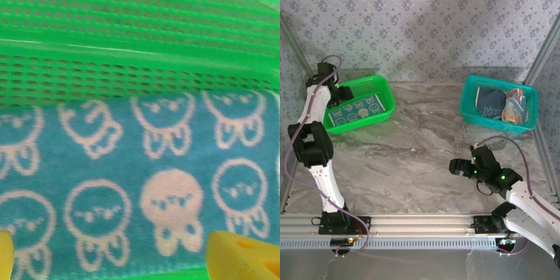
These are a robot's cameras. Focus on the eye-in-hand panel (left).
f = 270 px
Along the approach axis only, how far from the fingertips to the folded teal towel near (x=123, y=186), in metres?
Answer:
approx. 0.105 metres
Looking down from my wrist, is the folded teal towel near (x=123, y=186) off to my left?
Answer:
no
